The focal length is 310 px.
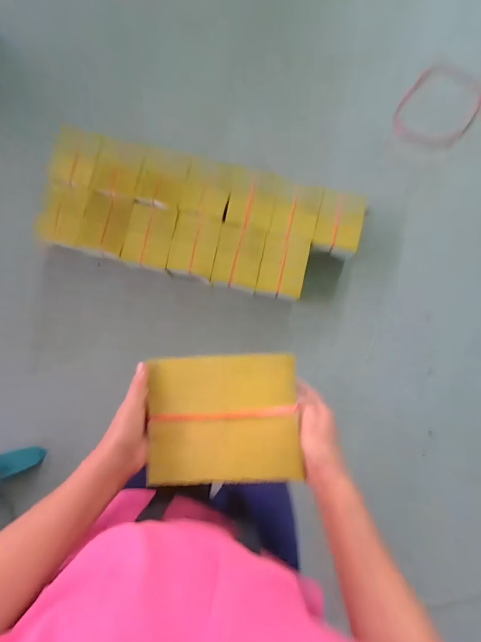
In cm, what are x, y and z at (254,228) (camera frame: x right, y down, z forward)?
(4.8, -31.9, 108.3)

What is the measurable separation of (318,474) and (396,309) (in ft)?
3.22

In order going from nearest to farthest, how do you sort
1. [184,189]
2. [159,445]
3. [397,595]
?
[397,595], [159,445], [184,189]

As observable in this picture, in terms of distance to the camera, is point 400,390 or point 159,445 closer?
point 159,445

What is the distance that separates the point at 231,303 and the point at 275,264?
0.20m

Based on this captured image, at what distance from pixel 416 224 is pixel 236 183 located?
0.75m

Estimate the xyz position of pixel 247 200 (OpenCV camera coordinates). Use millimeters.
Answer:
(26, -415, 1082)

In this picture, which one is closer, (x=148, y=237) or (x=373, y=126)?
(x=148, y=237)

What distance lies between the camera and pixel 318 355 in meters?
1.19

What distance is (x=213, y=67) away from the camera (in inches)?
45.90

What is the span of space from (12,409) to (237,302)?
60.00 inches

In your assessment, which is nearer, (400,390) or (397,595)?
(397,595)

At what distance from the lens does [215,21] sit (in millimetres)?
1092

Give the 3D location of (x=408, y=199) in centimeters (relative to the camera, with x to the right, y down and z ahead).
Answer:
(66.4, -48.3, 124.0)

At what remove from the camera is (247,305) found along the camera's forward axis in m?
1.11

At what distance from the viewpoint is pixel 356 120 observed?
1243mm

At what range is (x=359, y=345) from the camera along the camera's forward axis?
3.925 feet

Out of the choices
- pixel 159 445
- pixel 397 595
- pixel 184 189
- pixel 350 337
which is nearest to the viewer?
pixel 397 595

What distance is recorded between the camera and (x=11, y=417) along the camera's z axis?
174.0 centimetres

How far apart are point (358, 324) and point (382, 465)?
20.41 inches

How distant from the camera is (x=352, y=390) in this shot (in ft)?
3.91

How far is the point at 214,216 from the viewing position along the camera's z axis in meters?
1.09

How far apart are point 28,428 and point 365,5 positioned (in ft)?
8.14
